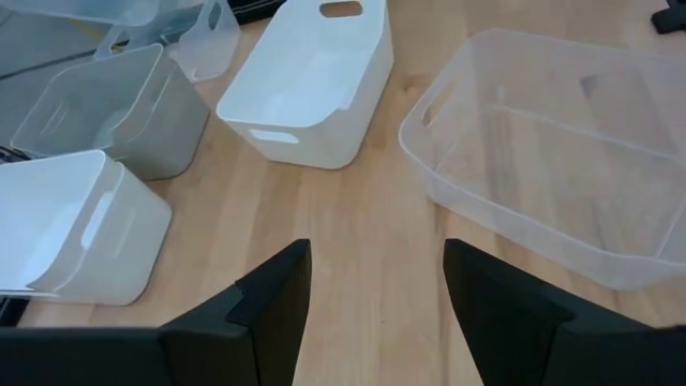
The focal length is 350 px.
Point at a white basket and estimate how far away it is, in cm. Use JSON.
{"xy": [543, 133], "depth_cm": 31.7}
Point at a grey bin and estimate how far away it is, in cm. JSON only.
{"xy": [139, 103], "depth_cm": 37.7}
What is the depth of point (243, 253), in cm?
36.0
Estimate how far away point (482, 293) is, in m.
0.081
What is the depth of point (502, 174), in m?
0.311
